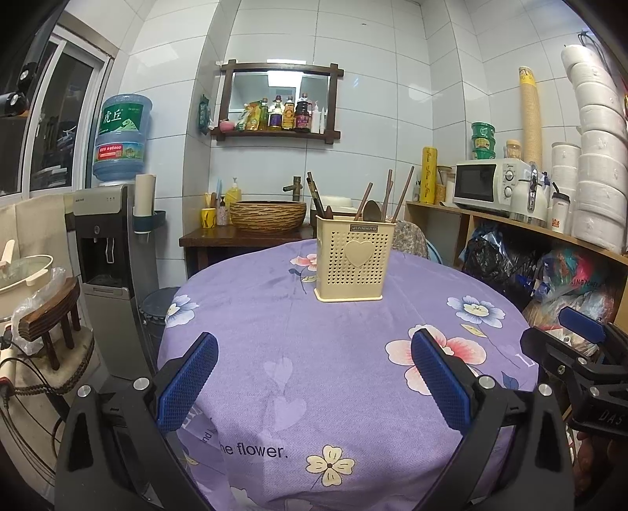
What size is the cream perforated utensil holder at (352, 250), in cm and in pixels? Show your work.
Physical span ~ 13.6 cm
Edges: (317, 258), (387, 264)
Apparent span = sqrt((387 - 317)**2 + (264 - 258)**2) = 70 px
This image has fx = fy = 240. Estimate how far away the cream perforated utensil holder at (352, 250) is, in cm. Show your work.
Distance = focal length * physical span / apparent span = 240 * 13.6 / 70 = 46.6 cm
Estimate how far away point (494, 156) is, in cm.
93.6
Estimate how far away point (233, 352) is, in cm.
28.6
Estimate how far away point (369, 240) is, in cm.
42.7
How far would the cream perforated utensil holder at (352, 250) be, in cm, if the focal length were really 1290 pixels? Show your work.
Distance = focal length * physical span / apparent span = 1290 * 13.6 / 70 = 250.6 cm
